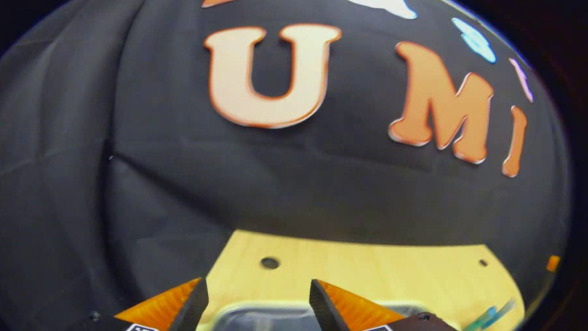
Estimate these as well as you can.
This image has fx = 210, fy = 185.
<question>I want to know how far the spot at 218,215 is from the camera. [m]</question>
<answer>0.623</answer>
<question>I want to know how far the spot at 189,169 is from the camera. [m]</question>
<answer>0.540</answer>
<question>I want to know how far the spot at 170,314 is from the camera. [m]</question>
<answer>0.067</answer>
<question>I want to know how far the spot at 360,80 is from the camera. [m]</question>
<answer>0.411</answer>
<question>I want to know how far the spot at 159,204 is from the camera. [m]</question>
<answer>0.563</answer>
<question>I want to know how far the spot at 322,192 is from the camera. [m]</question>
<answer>0.564</answer>
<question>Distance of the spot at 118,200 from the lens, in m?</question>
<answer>0.460</answer>
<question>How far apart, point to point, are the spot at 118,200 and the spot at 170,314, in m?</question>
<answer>0.614</answer>
